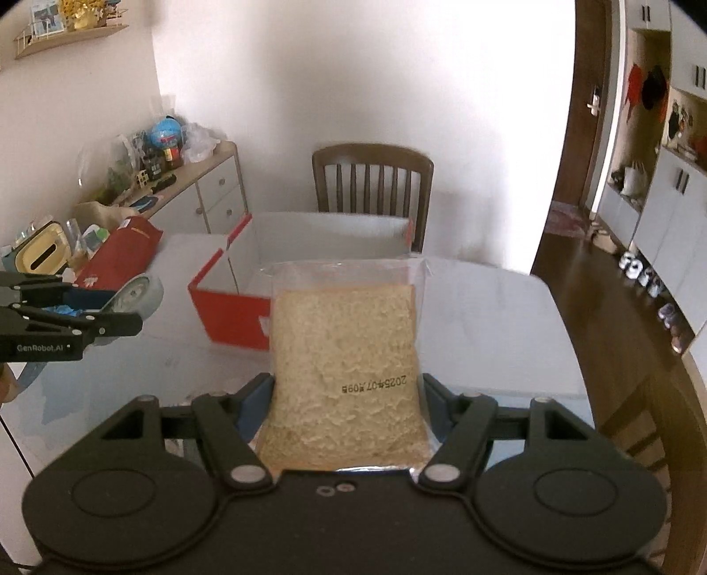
<question>Say the depth of the spot at column 522, row 202.
(A) 59 centimeters (B) 113 centimeters</question>
<answer>B</answer>
<question>Along the viewing direction, how far away is the spot at column 268, row 98?
(A) 31 centimeters (B) 17 centimeters (C) 57 centimeters (D) 105 centimeters</question>
<answer>D</answer>
<question>Let me check the distance from the spot at column 307, row 500 to the spot at column 610, row 398.
(A) 121 centimeters (B) 170 centimeters</question>
<answer>B</answer>
<question>Can you estimate how far the spot at column 268, row 98 is from the spot at column 534, row 269?
(A) 179 centimeters (B) 1573 centimeters (C) 762 centimeters (D) 369 centimeters</question>
<answer>A</answer>
<question>Can you tell if the spot at column 285, row 355 is more than 9.1 centimeters away from the camera?
(A) No (B) Yes</question>
<answer>B</answer>
